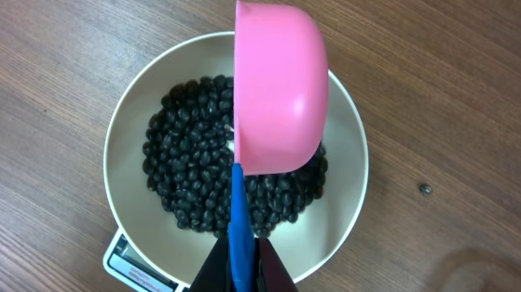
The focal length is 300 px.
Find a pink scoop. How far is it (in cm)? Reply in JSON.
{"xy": [280, 54], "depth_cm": 11.6}
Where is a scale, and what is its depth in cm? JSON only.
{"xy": [127, 267], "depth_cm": 27.5}
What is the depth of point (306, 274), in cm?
18.6
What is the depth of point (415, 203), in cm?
28.6
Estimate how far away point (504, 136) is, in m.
0.286
